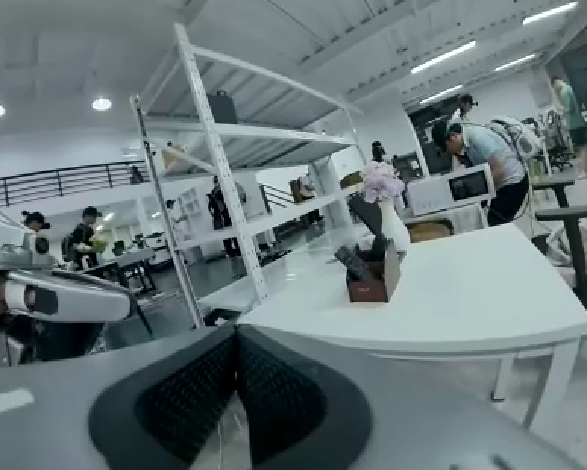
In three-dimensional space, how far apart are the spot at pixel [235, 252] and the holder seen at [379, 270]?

4.031 metres

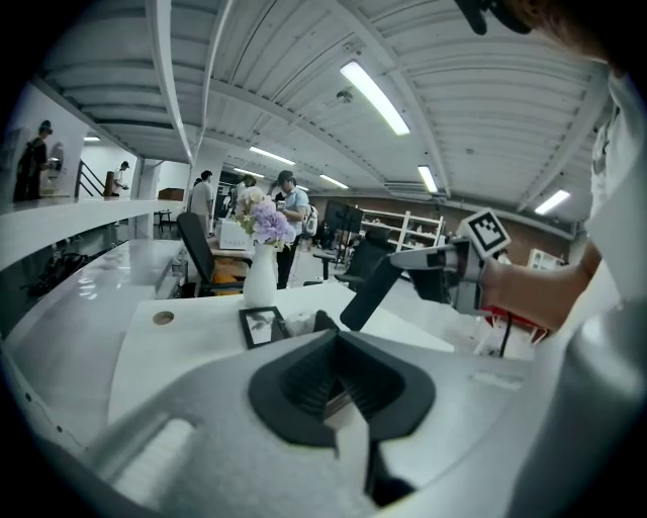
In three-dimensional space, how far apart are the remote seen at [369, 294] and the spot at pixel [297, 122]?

3.181 metres

